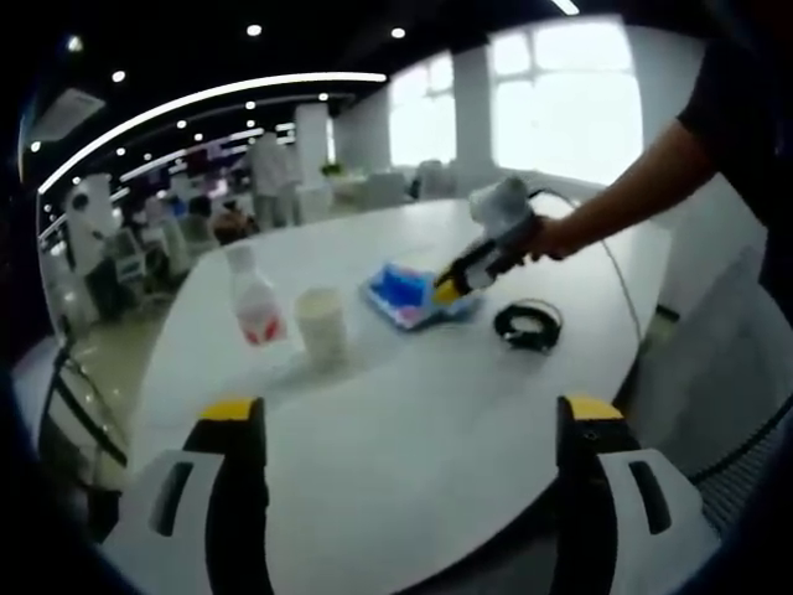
**Question:** What's the range from the camera to the packet seen at (x=407, y=290)? [millimeters] Digits only.
**Answer:** 432

**Question:** I'd like the real length of the white paper cup seen at (x=322, y=325), please. [millimeters] Digits only.
**Answer:** 99

**Question:** Is it the white round table seen at (x=409, y=434) or the white paper cup seen at (x=322, y=325) that's closer to the camera?
**Answer:** white round table

